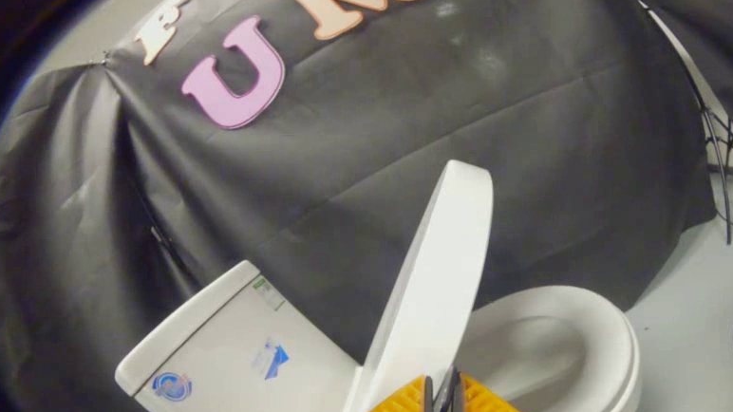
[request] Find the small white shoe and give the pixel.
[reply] The camera can't see the small white shoe from here.
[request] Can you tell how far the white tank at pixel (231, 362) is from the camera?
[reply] Approximately 336 mm.
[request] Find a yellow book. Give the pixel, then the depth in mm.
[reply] I can't answer that: there isn't a yellow book in the photo.
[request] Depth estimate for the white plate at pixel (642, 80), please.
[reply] I can't answer that: there isn't a white plate in the photo.
